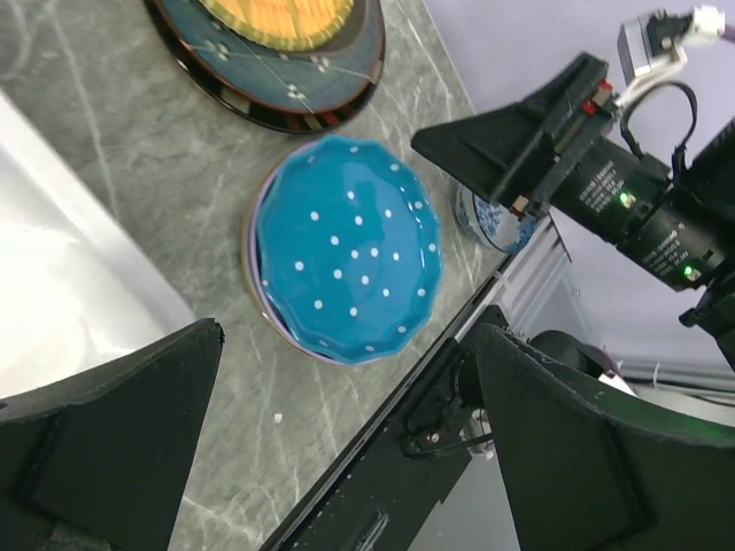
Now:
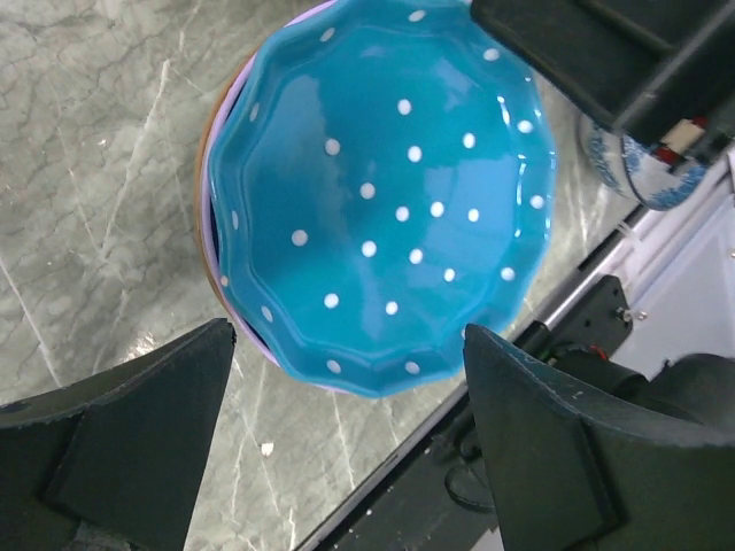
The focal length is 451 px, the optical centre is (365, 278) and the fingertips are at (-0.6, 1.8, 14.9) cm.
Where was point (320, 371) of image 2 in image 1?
[316, 344]
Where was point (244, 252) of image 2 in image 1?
[271, 271]
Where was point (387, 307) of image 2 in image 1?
[351, 311]
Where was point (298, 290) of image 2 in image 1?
[299, 297]
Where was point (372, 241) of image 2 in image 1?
[339, 269]
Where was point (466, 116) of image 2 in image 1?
[385, 200]
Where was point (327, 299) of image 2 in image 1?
[316, 303]
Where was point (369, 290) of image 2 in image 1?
[339, 300]
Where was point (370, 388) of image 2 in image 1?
[348, 358]
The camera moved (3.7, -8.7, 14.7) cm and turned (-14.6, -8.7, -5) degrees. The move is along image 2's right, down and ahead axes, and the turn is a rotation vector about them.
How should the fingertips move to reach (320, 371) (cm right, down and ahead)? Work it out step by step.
Match in image 1: (316, 344)
Lens distortion: small
With the camera's turn undone = (316, 344) rotated by (14.6, 8.7, 5) degrees = (385, 227)
Disparity in y = 227 - 371 = -144 px
Pixels from centre = 227 - 278 = -51 px
Depth = (focal length · move down - pixels from centre · move ahead) / disparity = (451 · (-8.7) - (-51) · 14.7) / (-144) = (-3923.7 - (-749.7)) / (-144) = -3174 / (-144) = 22.0 cm
Right of the camera = (x - centre x) · depth / focal length = (320 - 365) · 22.0 / 451 = -2.2 cm
Down from the camera = (y - centre y) · depth / focal length = (371 - 278) · 22.0 / 451 = 4.5 cm
From the fingertips = (right, down, depth) - fingertips = (-2.2, 4.5, 22.0) - (-0.6, 1.8, 14.9) = (-1.6, 2.7, 7.1) cm
Between the fingers? no
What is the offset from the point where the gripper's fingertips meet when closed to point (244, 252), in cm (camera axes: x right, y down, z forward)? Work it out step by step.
Match in image 1: (271, 271)
Lens distortion: small
With the camera's turn undone = (271, 271) rotated by (14.6, 8.7, 5) degrees = (345, 149)
Disparity in y = 149 - 252 = -103 px
Pixels from centre = 149 - 278 = -129 px
Depth = (focal length · move down - pixels from centre · move ahead) / disparity = (451 · (-8.7) - (-129) · 14.7) / (-103) = (-3923.7 - (-1896.3)) / (-103) = -2027.4 / (-103) = 19.7 cm
Right of the camera = (x - centre x) · depth / focal length = (244 - 365) · 19.7 / 451 = -5.3 cm
Down from the camera = (y - centre y) · depth / focal length = (252 - 278) · 19.7 / 451 = -1.1 cm
From the fingertips = (right, down, depth) - fingertips = (-5.3, -1.1, 19.7) - (-0.6, 1.8, 14.9) = (-4.7, -2.9, 4.8) cm
Between the fingers? no
